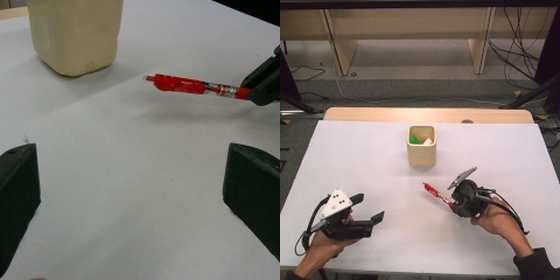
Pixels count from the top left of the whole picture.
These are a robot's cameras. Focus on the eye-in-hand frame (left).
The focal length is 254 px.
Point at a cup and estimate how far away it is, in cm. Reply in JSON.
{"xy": [76, 35], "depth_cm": 25.1}
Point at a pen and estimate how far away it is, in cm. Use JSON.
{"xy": [191, 86], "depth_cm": 24.6}
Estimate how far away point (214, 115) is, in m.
0.272
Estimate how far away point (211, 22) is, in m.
0.472
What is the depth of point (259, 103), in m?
0.253
